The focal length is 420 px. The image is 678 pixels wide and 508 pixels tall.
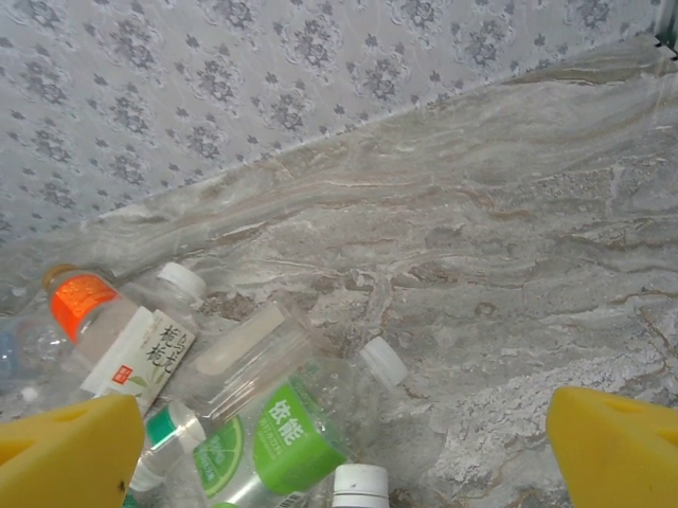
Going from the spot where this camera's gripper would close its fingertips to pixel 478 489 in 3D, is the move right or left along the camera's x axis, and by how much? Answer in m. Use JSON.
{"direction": "right", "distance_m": 0.079}

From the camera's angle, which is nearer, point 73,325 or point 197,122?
point 73,325

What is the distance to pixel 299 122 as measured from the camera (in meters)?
0.503

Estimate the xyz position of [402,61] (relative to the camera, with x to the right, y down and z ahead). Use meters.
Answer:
(0.068, -0.213, 0.455)

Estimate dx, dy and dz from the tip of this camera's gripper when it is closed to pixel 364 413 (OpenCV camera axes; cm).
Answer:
(1.6, 7.4, 19.1)

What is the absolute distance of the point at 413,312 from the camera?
320mm

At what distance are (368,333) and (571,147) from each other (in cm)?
24.5

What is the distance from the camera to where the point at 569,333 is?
0.896 ft

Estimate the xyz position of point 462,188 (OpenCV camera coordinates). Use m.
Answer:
(0.111, -0.060, 0.378)

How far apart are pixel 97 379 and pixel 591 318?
370 mm

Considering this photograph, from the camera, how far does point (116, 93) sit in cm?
46.0

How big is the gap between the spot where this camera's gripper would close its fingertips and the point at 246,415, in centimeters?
18.3

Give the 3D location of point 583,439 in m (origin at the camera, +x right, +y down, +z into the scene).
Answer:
(0.048, 0.037, 0.081)

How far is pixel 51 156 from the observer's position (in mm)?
515

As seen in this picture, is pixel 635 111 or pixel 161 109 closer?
pixel 635 111

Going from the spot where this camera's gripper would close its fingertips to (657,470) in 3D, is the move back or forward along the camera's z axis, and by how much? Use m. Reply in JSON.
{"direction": "back", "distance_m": 0.031}

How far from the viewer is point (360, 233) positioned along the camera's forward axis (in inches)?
15.24

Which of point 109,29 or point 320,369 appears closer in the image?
point 320,369

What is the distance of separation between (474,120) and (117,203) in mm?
486

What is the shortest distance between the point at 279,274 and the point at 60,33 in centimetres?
32.6

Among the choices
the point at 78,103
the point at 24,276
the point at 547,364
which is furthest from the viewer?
the point at 24,276

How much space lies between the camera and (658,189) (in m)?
0.313

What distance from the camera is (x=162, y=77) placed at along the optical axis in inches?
17.69

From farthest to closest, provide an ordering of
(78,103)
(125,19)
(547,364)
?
(78,103) > (125,19) > (547,364)

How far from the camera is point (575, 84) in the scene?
410 mm

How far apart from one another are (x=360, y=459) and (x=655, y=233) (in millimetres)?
261

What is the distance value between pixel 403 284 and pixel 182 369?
20.5 centimetres
